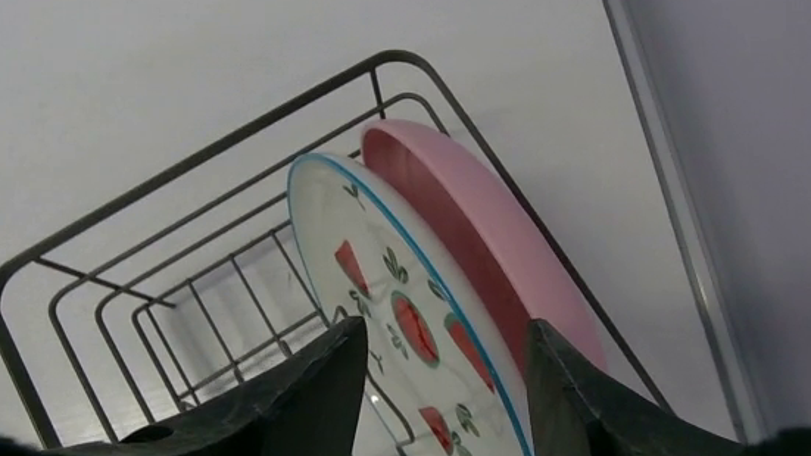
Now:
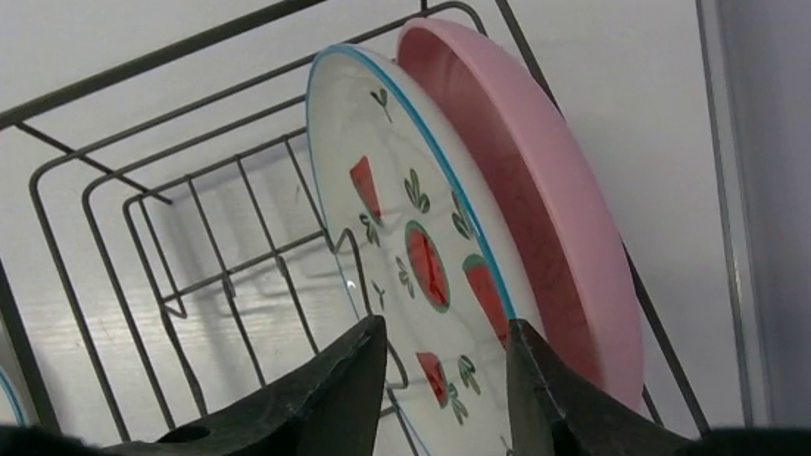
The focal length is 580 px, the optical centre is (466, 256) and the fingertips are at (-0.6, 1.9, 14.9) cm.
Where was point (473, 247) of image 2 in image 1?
[448, 307]
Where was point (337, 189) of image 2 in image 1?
[325, 272]
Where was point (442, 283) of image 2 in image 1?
[430, 341]
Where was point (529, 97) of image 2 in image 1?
[471, 173]
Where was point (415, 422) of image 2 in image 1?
out of view
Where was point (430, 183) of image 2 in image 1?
[404, 256]
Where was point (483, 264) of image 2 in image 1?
[459, 321]
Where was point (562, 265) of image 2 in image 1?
[524, 312]
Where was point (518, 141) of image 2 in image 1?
[467, 212]
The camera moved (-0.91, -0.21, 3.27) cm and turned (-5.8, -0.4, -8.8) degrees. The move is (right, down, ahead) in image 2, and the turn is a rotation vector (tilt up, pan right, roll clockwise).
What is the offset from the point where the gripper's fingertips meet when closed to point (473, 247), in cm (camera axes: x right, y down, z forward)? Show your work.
Match in image 1: (448, 307)
Lens distortion: small
With the camera's turn undone = (448, 307) rotated by (5.8, 0.4, 8.8) degrees = (449, 245)
Shift in x = 449 − 473 = -24 px
Pixels from centre = 449 − 466 = -17 px
Depth = (focal length × move right − pixels from centre × move ahead) ÷ shift = (580 × (-0.91) − (-17) × 3.27) ÷ (-24) = (-527.8 − (-55.59)) ÷ (-24) = -472.21 ÷ (-24) = 19.7 cm
Right of the camera = (x − centre x) × depth ÷ focal length = (473 − 466) × 19.7 ÷ 580 = 0.2 cm
Down from the camera = (y − centre y) × depth ÷ focal length = (247 − 256) × 19.7 ÷ 580 = -0.3 cm
From the fingertips = (right, down, depth) − fingertips = (0.2, -0.3, 19.7) − (-0.6, 1.9, 14.9) = (0.8, -2.2, 4.8) cm
Would the fingertips close on that exact spot? no
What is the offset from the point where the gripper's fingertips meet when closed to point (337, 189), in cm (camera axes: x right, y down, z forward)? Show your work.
Match in image 1: (325, 272)
Lens distortion: small
With the camera's turn undone = (325, 272) rotated by (5.8, 0.4, 8.8) degrees = (332, 192)
Shift in x = 332 − 337 = -5 px, too small to triangulate
Depth by eye ≈ 30.7 cm
Right of the camera = (x − centre x) × depth ÷ focal length = (337 − 466) × 30.7 ÷ 580 = -6.8 cm
Down from the camera = (y − centre y) × depth ÷ focal length = (189 − 256) × 30.7 ÷ 580 = -3.5 cm
From the fingertips = (right, down, depth) − fingertips = (-6.8, -3.5, 30.7) − (-0.6, 1.9, 14.9) = (-6.2, -5.4, 15.8) cm
Would the fingertips close on that exact spot? no
